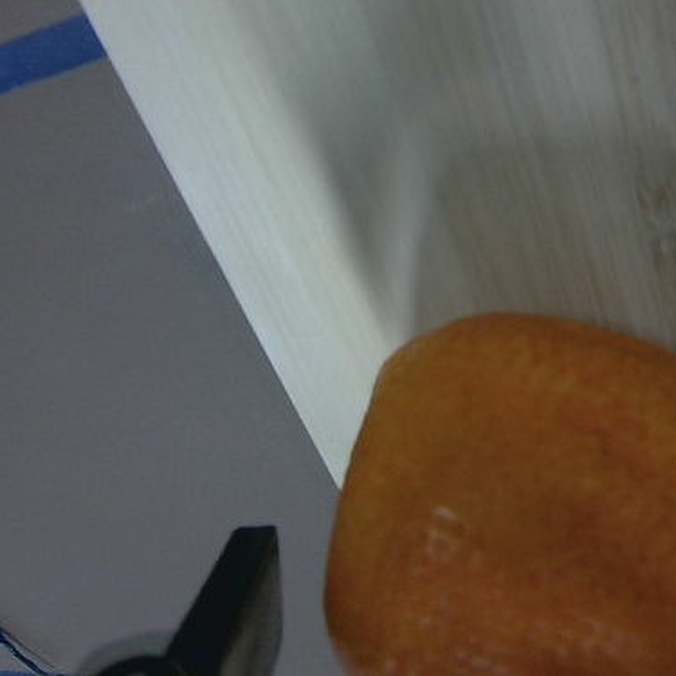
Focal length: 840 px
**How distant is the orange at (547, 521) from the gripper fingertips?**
0.049 metres

